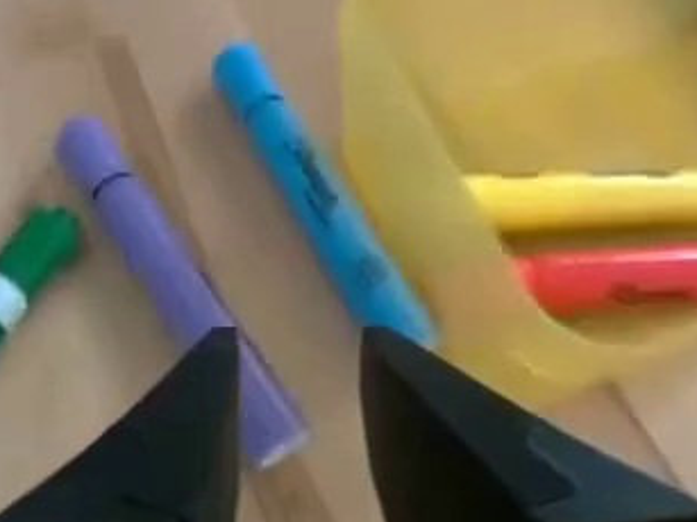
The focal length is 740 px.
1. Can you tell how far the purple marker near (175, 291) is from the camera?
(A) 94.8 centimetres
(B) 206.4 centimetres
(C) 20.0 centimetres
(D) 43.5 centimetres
(C) 20.0 centimetres
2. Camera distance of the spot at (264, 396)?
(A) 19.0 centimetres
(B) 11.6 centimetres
(A) 19.0 centimetres
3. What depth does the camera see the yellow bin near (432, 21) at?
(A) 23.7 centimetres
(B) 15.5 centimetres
(A) 23.7 centimetres
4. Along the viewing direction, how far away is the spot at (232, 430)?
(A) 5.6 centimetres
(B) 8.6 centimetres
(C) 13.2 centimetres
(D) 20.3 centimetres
(B) 8.6 centimetres
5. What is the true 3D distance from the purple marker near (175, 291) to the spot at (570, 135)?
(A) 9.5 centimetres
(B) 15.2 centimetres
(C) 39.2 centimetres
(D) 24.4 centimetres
(B) 15.2 centimetres
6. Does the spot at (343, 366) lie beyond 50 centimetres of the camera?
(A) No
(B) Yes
(A) No
